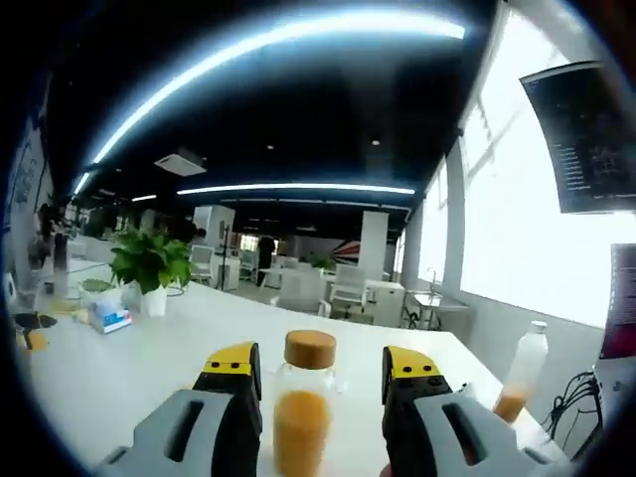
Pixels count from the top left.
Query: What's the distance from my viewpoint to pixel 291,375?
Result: 0.17 m
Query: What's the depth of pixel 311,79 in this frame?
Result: 1.82 m
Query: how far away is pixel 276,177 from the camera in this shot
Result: 4.22 m
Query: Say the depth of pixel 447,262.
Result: 2.27 m
